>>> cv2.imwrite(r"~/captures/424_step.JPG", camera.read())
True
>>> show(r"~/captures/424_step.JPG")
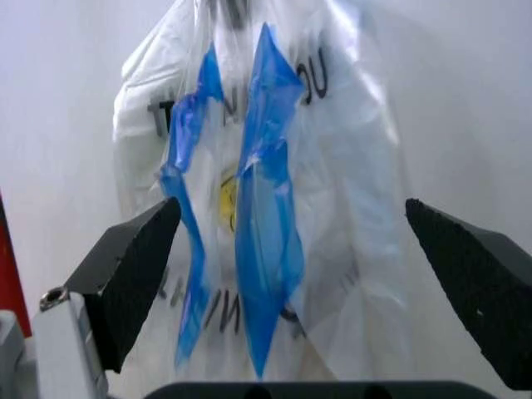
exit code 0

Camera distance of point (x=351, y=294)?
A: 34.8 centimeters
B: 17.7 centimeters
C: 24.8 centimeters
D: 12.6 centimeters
C
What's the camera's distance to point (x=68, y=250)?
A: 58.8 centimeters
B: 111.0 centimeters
A
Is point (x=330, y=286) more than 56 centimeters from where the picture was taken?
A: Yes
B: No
B
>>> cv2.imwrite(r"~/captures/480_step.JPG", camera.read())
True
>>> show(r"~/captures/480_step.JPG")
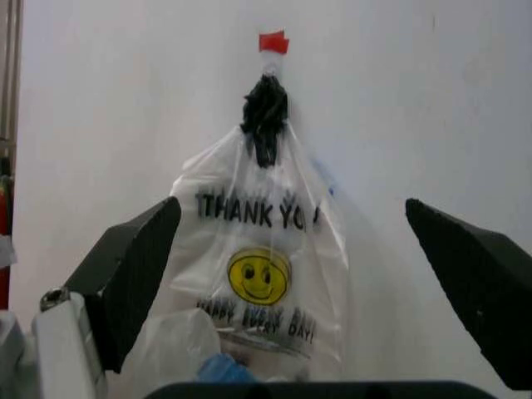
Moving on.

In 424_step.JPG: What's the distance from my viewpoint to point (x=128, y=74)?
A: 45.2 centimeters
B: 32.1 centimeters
B
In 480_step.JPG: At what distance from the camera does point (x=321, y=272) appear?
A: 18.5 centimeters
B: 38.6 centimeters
B
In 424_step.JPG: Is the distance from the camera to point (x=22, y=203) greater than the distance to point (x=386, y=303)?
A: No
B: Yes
B
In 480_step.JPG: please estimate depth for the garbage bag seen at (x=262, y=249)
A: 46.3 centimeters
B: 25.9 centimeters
A
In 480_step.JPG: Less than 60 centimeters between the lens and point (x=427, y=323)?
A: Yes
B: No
A
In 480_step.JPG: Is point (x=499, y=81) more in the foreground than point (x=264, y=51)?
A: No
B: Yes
B
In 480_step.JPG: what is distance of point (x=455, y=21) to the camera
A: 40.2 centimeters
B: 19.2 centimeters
A
